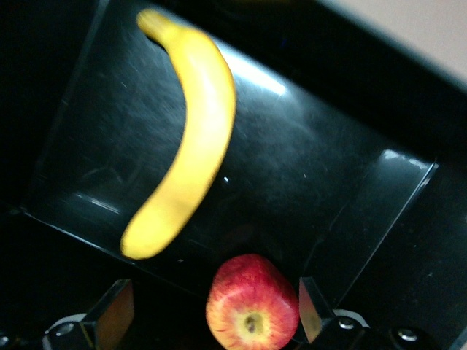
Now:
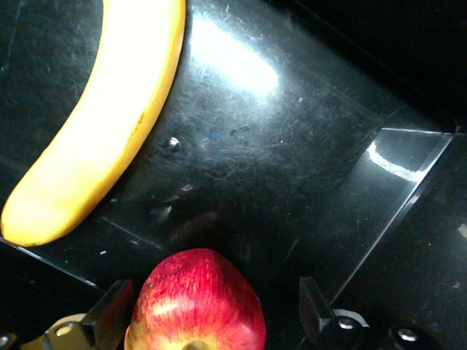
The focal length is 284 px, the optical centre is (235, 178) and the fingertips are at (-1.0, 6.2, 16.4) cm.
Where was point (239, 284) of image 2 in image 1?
[280, 277]
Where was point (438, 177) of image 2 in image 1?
[422, 195]
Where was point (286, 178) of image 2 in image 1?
[309, 201]
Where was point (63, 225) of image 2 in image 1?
[164, 243]
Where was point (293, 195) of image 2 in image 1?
[315, 213]
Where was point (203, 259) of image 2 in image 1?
[255, 261]
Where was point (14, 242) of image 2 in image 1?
[131, 257]
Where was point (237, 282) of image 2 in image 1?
[278, 276]
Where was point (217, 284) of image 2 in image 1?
[267, 276]
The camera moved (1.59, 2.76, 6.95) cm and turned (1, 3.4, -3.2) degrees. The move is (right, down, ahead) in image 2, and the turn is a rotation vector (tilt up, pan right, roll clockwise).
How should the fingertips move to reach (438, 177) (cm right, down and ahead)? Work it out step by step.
In image 1: (422, 195)
Lens distortion: small
Without the rotation = (422, 195) rotated by (-1, -3.4, 3.2) degrees = (398, 209)
Disparity in x = 398 - 438 = -40 px
Pixels from centre = 398 - 235 = 163 px
Depth = (focal length * move right - pixels from centre * move ahead) / disparity = (284 * 1.59 - 163 * 6.95) / (-40) = (451.56 - 1132.85) / (-40) = -681.29 / (-40) = 17.0 cm
Right of the camera ≈ 12.4 cm
Down from the camera ≈ 0.0 cm
From the fingertips = (right, down, depth) - fingertips = (12.4, 0.0, 17.0) - (-1.0, 6.2, 16.4) = (13.4, -6.2, 0.6) cm
Between the fingers? no
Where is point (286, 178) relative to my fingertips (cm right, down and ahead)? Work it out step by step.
In image 1: (309, 201)
Lens distortion: small
Without the rotation = (309, 201) rotated by (-1, -3.4, 3.2) degrees = (290, 209)
Disparity in y = 209 - 178 = 31 px
Pixels from centre = 209 - 178 = 31 px
Depth = (focal length * move down - pixels from centre * move ahead) / disparity = (284 * 2.76 - 31 * 6.95) / 31 = (783.84 - 215.45) / 31 = 568.39 / 31 = 18.3 cm
Right of the camera = (x - centre x) * depth / focal length = (286 - 235) * 18.3 / 284 = 3.3 cm
Down from the camera = (y - centre y) * depth / focal length = (178 - 178) * 18.3 / 284 = 0.0 cm
From the fingertips = (right, down, depth) - fingertips = (3.3, 0.0, 18.3) - (-1.0, 6.2, 16.4) = (4.3, -6.2, 1.9) cm
Between the fingers? no
